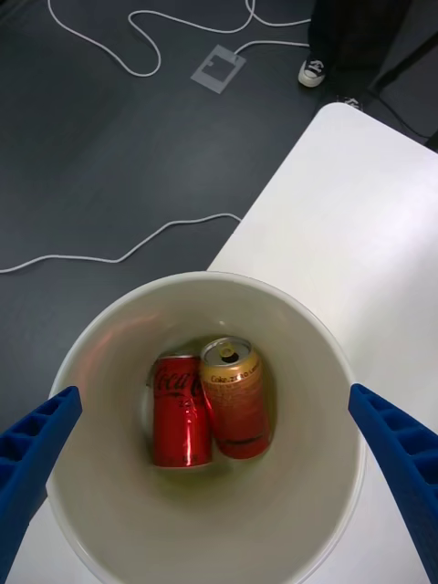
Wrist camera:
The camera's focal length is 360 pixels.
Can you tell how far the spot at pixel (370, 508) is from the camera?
43.3 centimeters
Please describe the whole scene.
A pale round bin holding two soda cans, one red and one gold and red, sits on a white surface, with blue gripper fingers on either side. Beyond it is a dark grey floor with white cables running across it, and part of a person's shoe is visible near the top.
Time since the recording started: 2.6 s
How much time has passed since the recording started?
2.6 seconds have passed since the recording started.
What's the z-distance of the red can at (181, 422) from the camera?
38.2 centimeters
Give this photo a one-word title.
Cans
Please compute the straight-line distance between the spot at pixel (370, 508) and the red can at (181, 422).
26.3 centimeters
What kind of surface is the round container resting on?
A white tabletop
